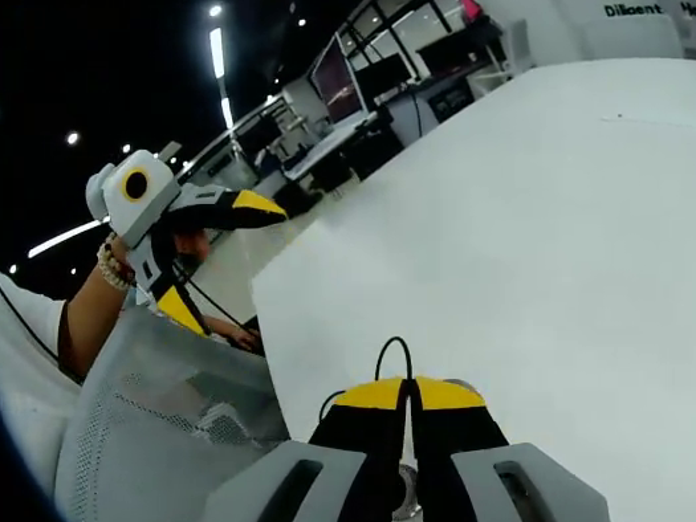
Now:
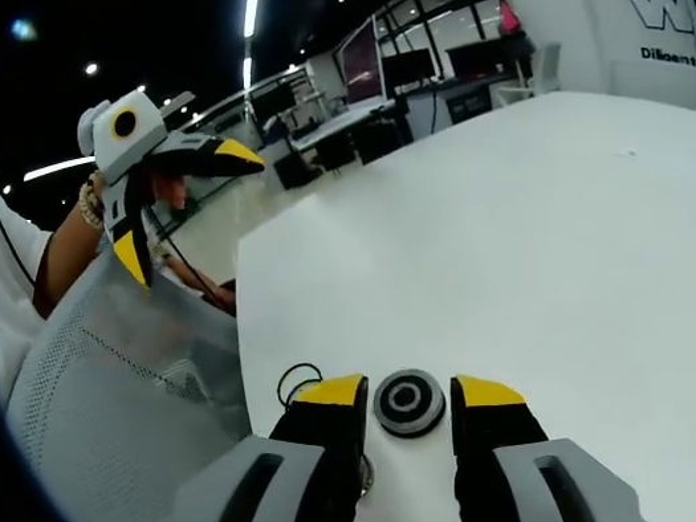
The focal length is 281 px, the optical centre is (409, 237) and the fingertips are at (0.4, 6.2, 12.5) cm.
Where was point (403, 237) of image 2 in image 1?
[414, 246]
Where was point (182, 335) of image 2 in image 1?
[214, 382]
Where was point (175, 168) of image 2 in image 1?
[195, 223]
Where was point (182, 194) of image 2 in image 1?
[205, 246]
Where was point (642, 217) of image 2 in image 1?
[640, 179]
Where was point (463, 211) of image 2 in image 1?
[467, 209]
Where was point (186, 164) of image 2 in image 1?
[205, 218]
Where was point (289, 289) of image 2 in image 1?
[312, 318]
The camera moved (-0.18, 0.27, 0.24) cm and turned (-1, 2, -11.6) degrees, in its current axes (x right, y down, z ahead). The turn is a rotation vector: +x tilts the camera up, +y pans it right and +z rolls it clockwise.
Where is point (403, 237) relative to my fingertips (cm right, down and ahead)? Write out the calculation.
Same point in image 1: (414, 246)
Lens distortion: small
Without the rotation = (414, 246) rotated by (1, -2, 11.6) degrees = (403, 241)
Parallax in y = 241 - 237 = 4 px, too small to triangulate
Depth ≈ 31.2 cm
Right of the camera = (x - centre x) · depth / focal length = (403 - 409) · 31.2 / 281 = -0.7 cm
Down from the camera = (y - centre y) · depth / focal length = (237 - 237) · 31.2 / 281 = 0.0 cm
From the fingertips = (right, down, depth) - fingertips = (-0.7, 0.0, 31.2) - (0.4, 6.2, 12.5) = (-1.1, -6.2, 18.7) cm
Between the fingers? no
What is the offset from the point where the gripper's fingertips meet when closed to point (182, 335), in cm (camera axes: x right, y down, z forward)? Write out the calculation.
Same point in image 1: (214, 382)
Lens distortion: too large to triangulate
Depth ≈ 20.3 cm
Right of the camera ≈ -23.2 cm
Down from the camera ≈ 10.1 cm
From the fingertips = (right, down, depth) - fingertips = (-23.2, 10.1, 20.3) - (0.4, 6.2, 12.5) = (-23.6, 3.9, 7.8) cm
Between the fingers? no
